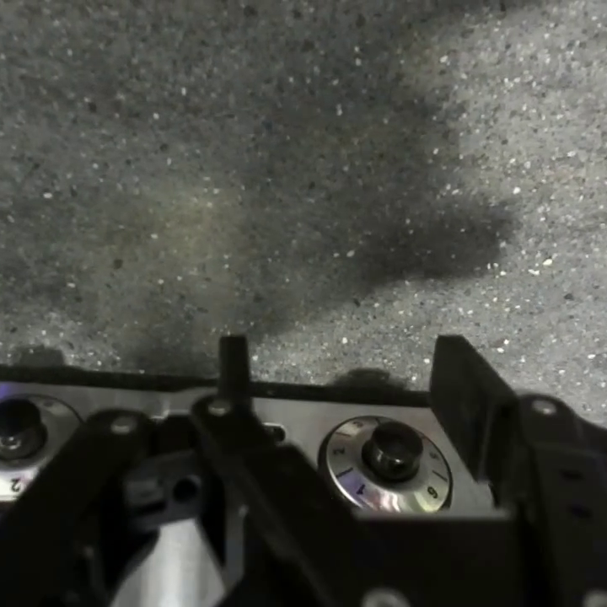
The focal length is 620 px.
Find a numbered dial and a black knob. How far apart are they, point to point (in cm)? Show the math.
Numbered dial: at (6, 441), depth ~ 21.4 cm
Black knob: at (392, 449), depth ~ 22.6 cm
Gap across the image ~ 13.7 cm
Depth gap = 22.6 - 21.4 = 1.2 cm
Distance = sqrt(gap across the image**2 + depth gap**2) = sqrt(13.7**2 + 1.2**2) = 13.8 cm
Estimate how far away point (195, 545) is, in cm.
20.8
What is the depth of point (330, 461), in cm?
23.5
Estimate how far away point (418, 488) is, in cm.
22.6
